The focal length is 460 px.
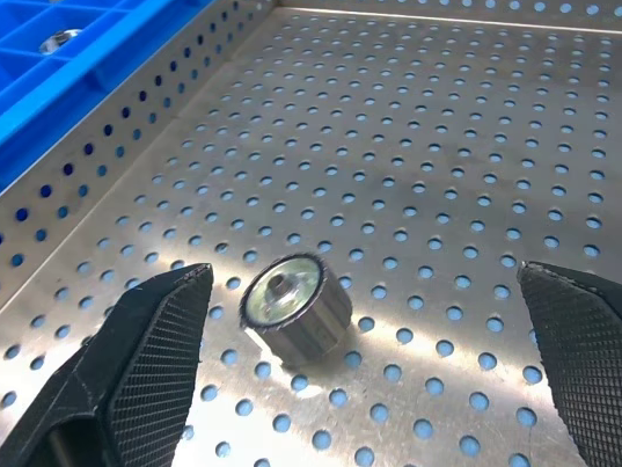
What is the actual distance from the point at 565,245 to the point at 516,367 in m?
0.068

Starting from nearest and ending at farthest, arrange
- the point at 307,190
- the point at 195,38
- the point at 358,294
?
the point at 358,294 < the point at 307,190 < the point at 195,38

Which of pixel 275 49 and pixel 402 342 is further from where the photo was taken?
pixel 275 49

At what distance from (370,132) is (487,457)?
18.2cm

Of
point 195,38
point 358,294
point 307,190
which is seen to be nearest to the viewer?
point 358,294

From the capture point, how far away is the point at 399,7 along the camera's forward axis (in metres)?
0.352

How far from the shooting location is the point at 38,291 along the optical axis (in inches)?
9.04

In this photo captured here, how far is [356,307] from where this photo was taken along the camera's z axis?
201 mm

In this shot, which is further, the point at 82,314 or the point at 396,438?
the point at 82,314

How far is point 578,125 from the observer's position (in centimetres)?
25.5

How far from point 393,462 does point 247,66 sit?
0.281m

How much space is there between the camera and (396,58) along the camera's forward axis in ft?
1.055

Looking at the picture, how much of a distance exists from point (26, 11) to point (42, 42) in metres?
0.045

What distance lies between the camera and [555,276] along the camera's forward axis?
0.291 ft

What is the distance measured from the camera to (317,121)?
287 mm

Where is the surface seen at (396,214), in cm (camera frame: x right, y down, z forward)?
(4.3, -0.9, 23.2)

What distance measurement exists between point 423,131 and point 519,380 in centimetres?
15.1

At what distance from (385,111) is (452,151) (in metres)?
0.053

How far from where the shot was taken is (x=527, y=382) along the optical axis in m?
0.171

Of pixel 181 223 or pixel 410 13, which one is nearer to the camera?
pixel 181 223

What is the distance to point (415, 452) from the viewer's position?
0.531 feet

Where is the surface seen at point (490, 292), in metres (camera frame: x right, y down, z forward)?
(0.077, 0.025, 0.197)

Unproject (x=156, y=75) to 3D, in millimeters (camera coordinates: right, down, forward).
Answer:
(-96, -98, 283)
